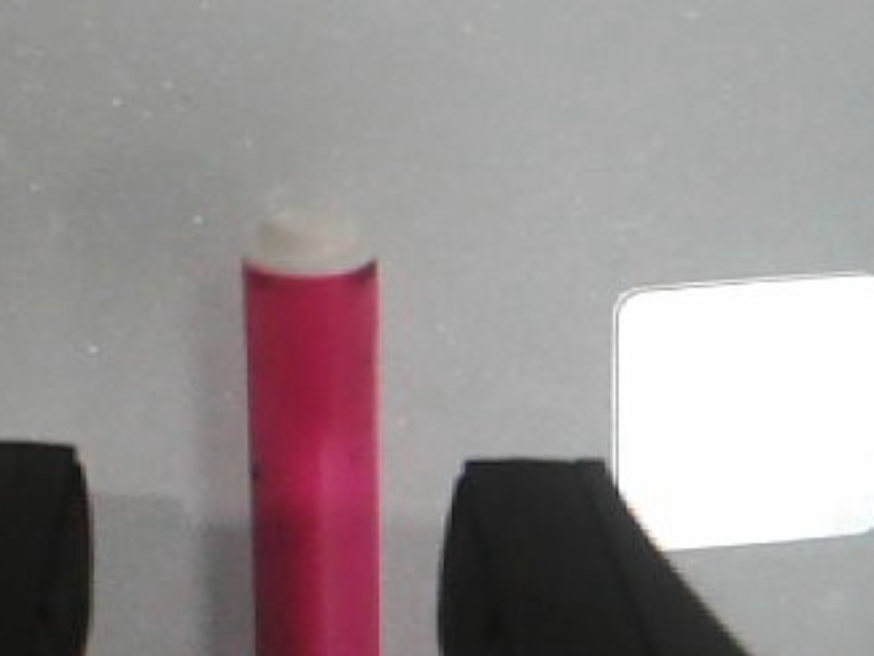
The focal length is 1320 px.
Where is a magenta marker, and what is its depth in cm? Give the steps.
Location: (313, 286)
Endpoints: (255, 579), (376, 579)
Size in the image = 376 − 255 = 121 px
Physical size ≈ 1.5 cm
Depth = focal length × physical size ÷ size in the image = 1320 × 1.5 ÷ 121 = 16.4 cm
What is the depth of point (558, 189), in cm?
16.2
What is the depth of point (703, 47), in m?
0.159
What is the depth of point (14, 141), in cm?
15.7
